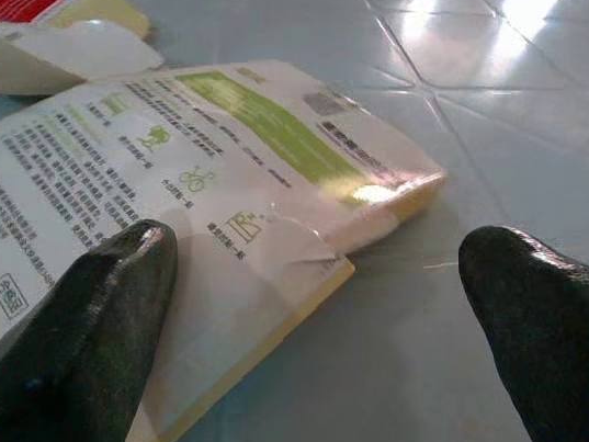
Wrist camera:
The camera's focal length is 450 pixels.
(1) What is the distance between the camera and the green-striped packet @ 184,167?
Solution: 12.1 centimetres
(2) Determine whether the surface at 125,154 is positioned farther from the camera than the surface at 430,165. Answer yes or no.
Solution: no
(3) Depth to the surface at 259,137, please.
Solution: 13.7 centimetres
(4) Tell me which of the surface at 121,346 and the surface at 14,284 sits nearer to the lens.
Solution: the surface at 121,346
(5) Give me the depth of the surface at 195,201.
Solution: 11.4 centimetres
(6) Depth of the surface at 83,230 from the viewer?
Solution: 10.6 centimetres
